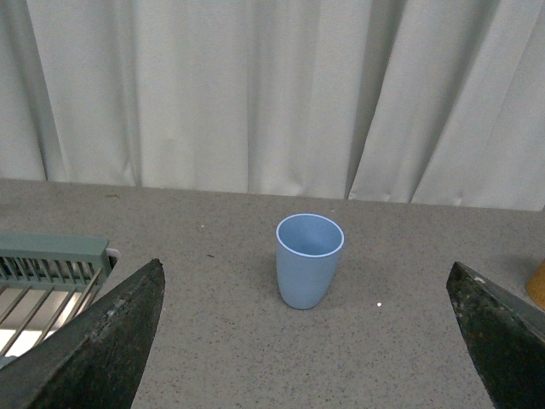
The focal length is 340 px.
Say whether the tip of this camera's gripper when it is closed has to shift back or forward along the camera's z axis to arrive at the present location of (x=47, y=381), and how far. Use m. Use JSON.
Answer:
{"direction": "back", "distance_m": 0.044}

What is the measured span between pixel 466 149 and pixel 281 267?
0.416 metres

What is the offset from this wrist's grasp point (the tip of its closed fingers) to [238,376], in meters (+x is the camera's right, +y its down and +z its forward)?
(-0.045, 0.156, 0.254)

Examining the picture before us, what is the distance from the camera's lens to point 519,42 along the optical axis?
1.604 ft

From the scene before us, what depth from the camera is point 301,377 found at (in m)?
0.359

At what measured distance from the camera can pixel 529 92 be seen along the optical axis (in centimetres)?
54.6

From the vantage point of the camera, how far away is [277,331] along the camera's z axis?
404 millimetres

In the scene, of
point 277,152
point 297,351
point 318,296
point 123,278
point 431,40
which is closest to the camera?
point 297,351

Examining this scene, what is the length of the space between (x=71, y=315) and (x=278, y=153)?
1.313ft

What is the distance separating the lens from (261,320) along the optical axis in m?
0.415

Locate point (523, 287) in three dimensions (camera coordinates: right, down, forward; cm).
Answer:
(36.9, 11.4, 49.5)

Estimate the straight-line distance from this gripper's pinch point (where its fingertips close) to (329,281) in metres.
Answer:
0.319

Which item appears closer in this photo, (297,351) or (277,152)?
(297,351)

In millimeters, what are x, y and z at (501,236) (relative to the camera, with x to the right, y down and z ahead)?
(405, 47, 596)

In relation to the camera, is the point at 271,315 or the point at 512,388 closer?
the point at 512,388

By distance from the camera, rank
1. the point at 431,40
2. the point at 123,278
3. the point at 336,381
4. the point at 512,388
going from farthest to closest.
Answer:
the point at 431,40 → the point at 123,278 → the point at 336,381 → the point at 512,388

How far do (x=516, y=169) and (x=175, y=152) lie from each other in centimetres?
62.7

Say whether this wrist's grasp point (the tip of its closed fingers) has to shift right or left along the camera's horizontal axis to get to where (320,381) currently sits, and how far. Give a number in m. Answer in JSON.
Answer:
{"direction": "right", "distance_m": 0.041}

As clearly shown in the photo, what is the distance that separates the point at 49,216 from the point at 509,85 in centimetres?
78.2

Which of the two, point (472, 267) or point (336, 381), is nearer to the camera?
point (336, 381)

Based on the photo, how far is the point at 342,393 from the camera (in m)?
0.347

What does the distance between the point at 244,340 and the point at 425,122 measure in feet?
1.521

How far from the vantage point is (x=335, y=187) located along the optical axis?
643mm

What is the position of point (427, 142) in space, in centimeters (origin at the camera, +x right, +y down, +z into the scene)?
(27.8, -12.1, 60.7)

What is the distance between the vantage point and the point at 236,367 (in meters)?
0.363

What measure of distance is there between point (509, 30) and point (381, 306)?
43.0 cm

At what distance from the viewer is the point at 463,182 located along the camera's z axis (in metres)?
0.634
